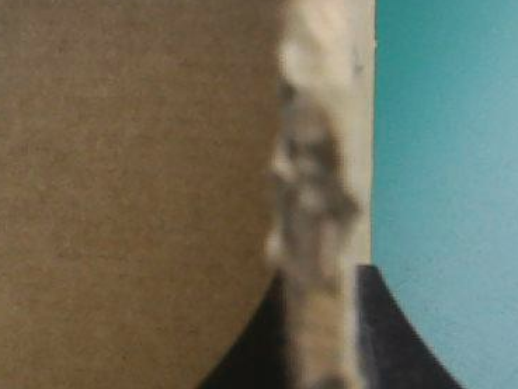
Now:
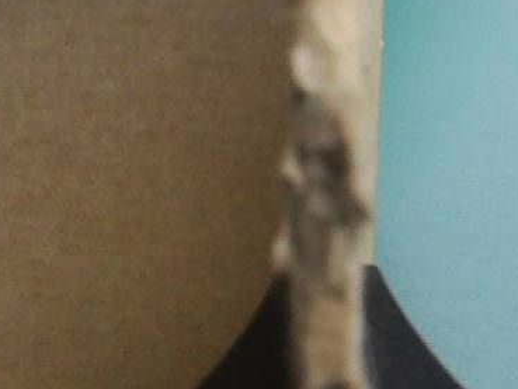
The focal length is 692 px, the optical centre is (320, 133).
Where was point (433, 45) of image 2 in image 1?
[432, 62]
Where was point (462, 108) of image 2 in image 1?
[449, 108]
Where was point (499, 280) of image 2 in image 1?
[462, 229]
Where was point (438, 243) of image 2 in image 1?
[420, 200]
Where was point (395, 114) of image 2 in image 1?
[398, 108]
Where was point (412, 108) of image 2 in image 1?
[411, 105]
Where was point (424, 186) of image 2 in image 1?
[414, 159]
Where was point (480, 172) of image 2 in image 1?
[458, 153]
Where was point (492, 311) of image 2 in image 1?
[454, 249]
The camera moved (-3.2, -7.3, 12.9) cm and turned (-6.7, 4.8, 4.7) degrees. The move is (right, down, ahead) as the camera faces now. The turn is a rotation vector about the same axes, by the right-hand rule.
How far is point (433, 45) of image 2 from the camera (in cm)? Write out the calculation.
In image 1: (432, 62)
Lens distortion: small
Without the rotation = (432, 62) rotated by (6.7, -4.8, -4.7) degrees = (365, -27)
Parallax in y = -27 - 45 = -72 px
Pixels from centre = -27 - 133 = -160 px
Depth = (focal length * move down - pixels from centre * move ahead) / parallax = (692 * (-7.3) - (-160) * 12.9) / (-72) = (-5051.6 - (-2064)) / (-72) = -2987.6 / (-72) = 41.5 cm
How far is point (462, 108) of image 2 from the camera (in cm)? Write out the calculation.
In image 1: (449, 108)
Lens distortion: small
Without the rotation = (449, 108) rotated by (6.7, -4.8, -4.7) degrees = (385, 19)
Parallax in y = 19 - 108 = -89 px
Pixels from centre = 19 - 133 = -114 px
Depth = (focal length * move down - pixels from centre * move ahead) / parallax = (692 * (-7.3) - (-114) * 12.9) / (-89) = (-5051.6 - (-1470.6)) / (-89) = -3581 / (-89) = 40.2 cm
